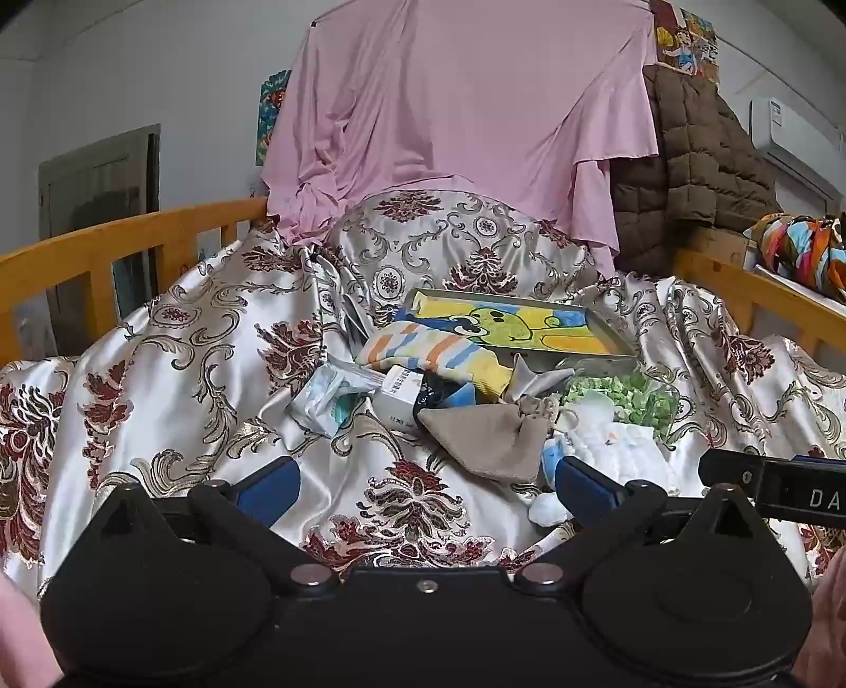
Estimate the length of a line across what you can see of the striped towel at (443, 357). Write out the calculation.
True span: about 16.7 cm
Opposite edges: (368, 339), (511, 374)
Apparent span = sqrt((511 - 368)^2 + (374 - 339)^2) = 147 px
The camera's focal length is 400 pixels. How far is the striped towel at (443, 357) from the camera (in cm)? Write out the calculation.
Depth = focal length * true span / apparent span = 400 * 16.7 / 147 = 45.4 cm
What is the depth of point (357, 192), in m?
1.147
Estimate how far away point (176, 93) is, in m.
1.049
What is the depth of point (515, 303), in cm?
74.9
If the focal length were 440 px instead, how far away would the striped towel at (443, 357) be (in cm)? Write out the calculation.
Depth = focal length * true span / apparent span = 440 * 16.7 / 147 = 50.0 cm
